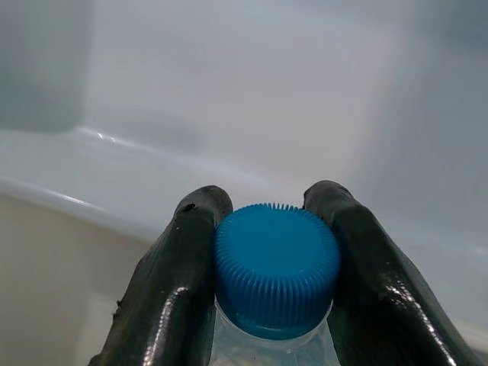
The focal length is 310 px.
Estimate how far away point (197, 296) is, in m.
0.06
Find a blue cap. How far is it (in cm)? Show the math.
Position in the image: (278, 258)
Edges: (277, 205), (277, 338)
Apparent size = 338 - 205 = 133 px
Physical size: about 3.0 cm
Distance from the camera = focal length * physical size / apparent size = 310 * 3.0 / 133 = 7.0 cm
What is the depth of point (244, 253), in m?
0.07
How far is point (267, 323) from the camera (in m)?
0.07
